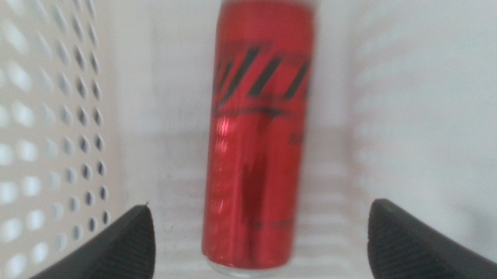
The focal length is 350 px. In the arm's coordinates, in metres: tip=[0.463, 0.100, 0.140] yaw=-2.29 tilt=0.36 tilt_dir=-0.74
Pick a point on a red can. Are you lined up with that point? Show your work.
Red can: pixel (256, 147)
Where the gripper would land: (258, 193)
Gap right in the picture ≈ 0.000 m
Gap up in the picture ≈ 0.024 m
Picture right, in the arm's axes = (cos(yaw), sin(yaw)) = (cos(-2.29), sin(-2.29)) = (-0.659, -0.752)
Picture up, in the arm's axes = (-sin(yaw), cos(yaw)) = (0.752, -0.659)
Move = gap right × picture right + gap up × picture up = 0.000 × (-0.659, -0.752) + 0.024 × (0.752, -0.659) = (0.018, -0.016) m
Goal = tip + move = (0.463, 0.100) + (0.018, -0.016) = (0.481, 0.084) m
Length of the move = √(0.018² + (-0.016)²) = 0.024 m
Lined up (within 0.02 m)? 0.024 ≥ 0.02, so no
